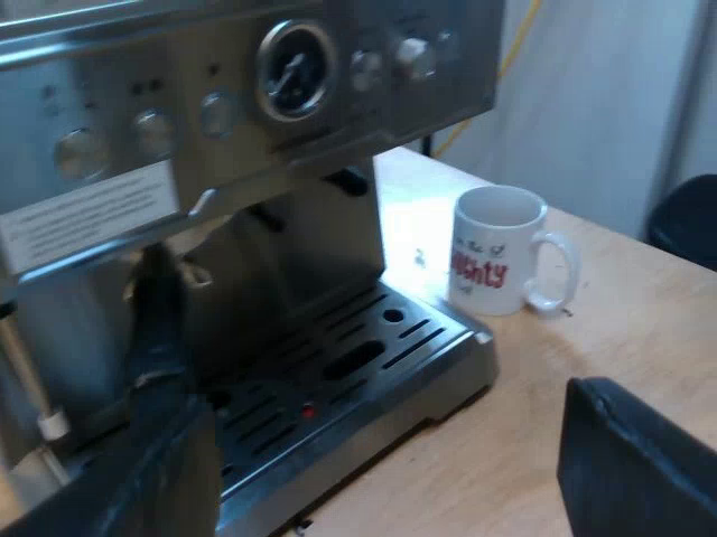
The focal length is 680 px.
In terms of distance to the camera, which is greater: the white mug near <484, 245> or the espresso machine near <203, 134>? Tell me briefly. That would be the white mug.
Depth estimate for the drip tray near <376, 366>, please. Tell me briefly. About 18.9 in from the camera.
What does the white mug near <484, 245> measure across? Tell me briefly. 4.2 in, roughly.
